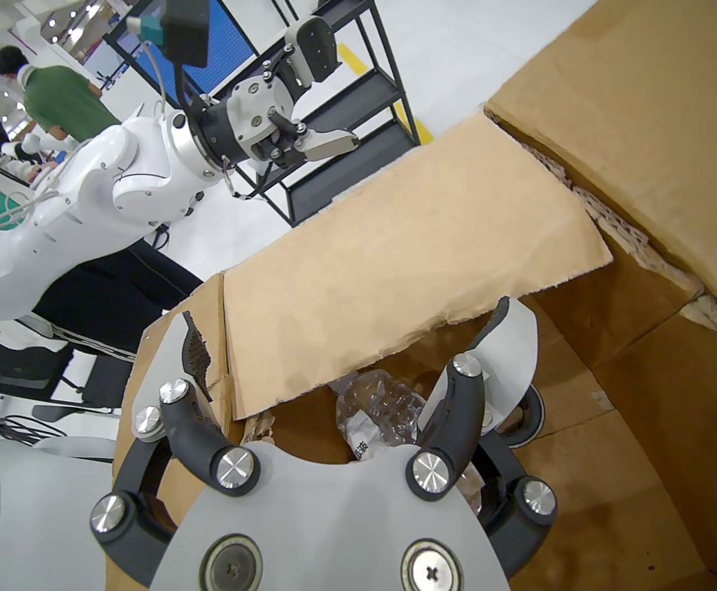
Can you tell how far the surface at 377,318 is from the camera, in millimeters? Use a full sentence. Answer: The surface at 377,318 lies at roughly 149 millimeters from the camera.
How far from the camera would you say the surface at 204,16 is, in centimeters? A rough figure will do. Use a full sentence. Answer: The camera is separated from the surface at 204,16 by 17 centimeters.
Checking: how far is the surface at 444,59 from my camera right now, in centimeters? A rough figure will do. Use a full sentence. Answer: The range from the camera to the surface at 444,59 is 168 centimeters.
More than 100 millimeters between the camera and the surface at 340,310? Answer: yes
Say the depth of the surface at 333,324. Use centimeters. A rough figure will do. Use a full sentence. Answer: The camera is separated from the surface at 333,324 by 16 centimeters.
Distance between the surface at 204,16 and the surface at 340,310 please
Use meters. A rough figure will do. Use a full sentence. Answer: The real-world distance between the surface at 204,16 and the surface at 340,310 is approximately 0.21 meters.
